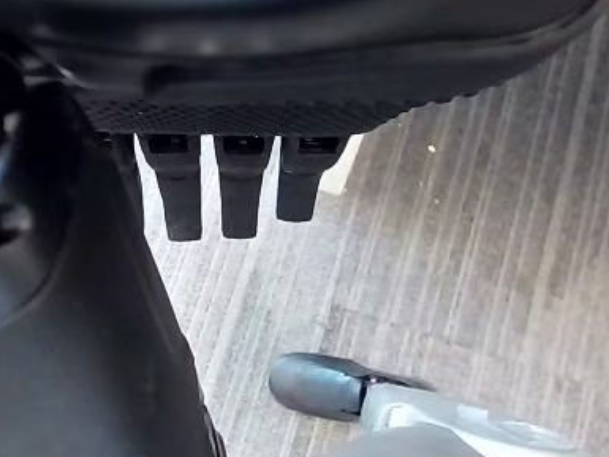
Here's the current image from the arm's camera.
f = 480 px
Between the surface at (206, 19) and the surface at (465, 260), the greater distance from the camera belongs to the surface at (465, 260).
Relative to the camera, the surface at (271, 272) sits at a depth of 64.9 cm.
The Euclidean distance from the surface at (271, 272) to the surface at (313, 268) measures 5.7 cm.
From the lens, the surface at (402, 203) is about 65.7 cm away.
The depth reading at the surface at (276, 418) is 62.7 cm.
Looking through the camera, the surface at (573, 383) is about 63.2 cm away.
